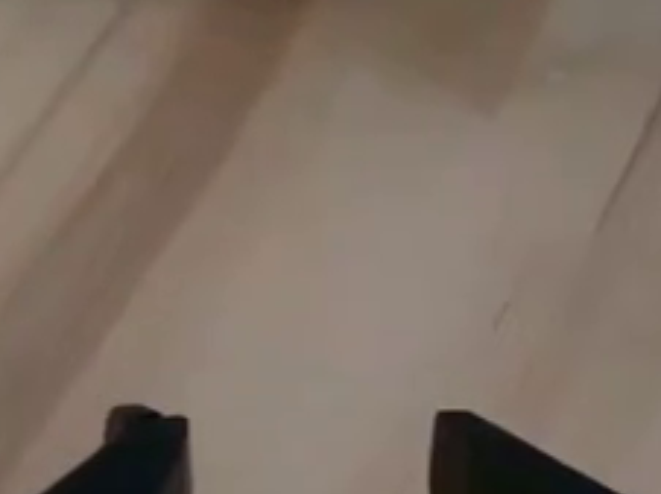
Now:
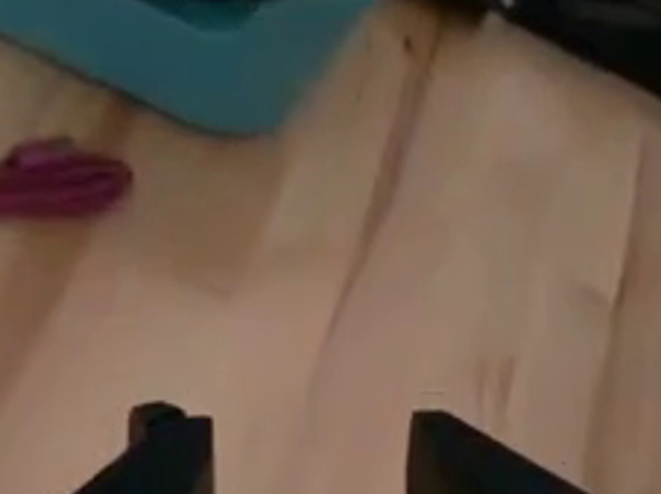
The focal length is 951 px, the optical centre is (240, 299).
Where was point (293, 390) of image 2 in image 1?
[567, 251]
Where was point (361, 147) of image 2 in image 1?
out of view
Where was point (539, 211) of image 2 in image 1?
out of view
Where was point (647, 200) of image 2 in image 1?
out of view
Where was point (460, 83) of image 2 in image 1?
out of view
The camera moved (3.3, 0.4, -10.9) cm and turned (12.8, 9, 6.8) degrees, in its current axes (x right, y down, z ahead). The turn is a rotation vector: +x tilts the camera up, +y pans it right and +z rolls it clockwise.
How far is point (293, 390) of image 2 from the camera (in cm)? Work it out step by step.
Match in image 1: (567, 251)
Lens distortion: small
Without the rotation = (567, 251) rotated by (-12.8, -9, -6.8) degrees = (414, 434)
Parallax in x = 414 - 293 = 121 px
Pixels from centre = 414 - 240 = 174 px
Depth = (focal length * move right - pixels from centre * move ahead) / parallax = (951 * 3.3 - 174 * (-10.9)) / 121 = (3138.3 - (-1896.6)) / 121 = 5034.9 / 121 = 41.6 cm
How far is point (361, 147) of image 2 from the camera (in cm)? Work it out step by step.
Match in image 1: out of view, so can't triangulate
Estimated depth: about 49.3 cm
